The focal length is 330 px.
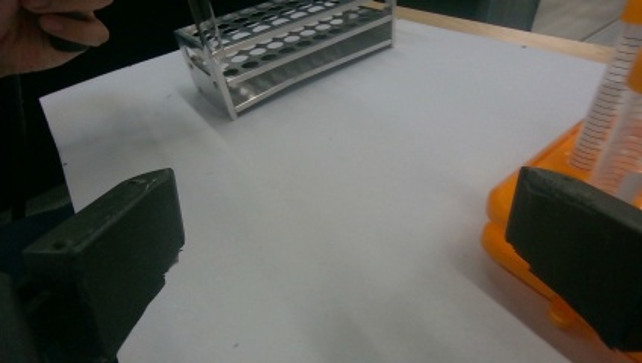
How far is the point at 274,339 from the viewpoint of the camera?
0.579 feet

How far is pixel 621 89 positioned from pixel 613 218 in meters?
0.129

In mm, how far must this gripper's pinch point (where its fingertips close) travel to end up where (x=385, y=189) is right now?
143

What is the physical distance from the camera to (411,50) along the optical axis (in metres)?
0.424

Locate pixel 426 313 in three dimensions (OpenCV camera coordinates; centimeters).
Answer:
(5.7, 7.2, 17.7)

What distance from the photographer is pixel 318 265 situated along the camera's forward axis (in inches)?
8.17

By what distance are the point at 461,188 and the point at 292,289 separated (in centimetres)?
14.1

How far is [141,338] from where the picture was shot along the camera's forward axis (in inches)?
7.29

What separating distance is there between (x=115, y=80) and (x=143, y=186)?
1.602 feet

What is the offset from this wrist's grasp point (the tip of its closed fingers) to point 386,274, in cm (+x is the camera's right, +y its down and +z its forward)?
(3.1, 5.0, 8.5)

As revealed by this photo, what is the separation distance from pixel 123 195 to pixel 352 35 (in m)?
0.387

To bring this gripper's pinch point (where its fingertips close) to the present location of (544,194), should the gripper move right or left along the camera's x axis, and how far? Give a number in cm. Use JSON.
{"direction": "right", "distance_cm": 4.2}

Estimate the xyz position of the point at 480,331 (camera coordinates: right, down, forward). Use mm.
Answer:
(82, 77, 167)

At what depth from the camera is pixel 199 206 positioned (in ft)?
0.852

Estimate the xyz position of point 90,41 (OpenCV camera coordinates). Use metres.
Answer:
(-0.183, -0.111, 0.260)

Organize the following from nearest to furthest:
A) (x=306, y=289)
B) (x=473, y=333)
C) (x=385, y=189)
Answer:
(x=473, y=333) < (x=306, y=289) < (x=385, y=189)

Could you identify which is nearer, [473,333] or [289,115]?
[473,333]

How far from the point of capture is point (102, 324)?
59 mm

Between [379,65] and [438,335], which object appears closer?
[438,335]

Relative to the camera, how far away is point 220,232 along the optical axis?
0.238 m

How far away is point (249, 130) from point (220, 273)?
162 millimetres

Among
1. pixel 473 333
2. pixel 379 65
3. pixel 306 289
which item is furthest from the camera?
pixel 379 65

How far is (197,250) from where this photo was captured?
22.8 centimetres

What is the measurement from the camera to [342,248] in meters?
0.215

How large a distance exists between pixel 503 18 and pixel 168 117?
1.805 meters

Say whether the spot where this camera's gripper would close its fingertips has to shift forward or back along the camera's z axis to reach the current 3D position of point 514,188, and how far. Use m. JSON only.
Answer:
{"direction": "forward", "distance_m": 0.059}

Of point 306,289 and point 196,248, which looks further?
point 196,248
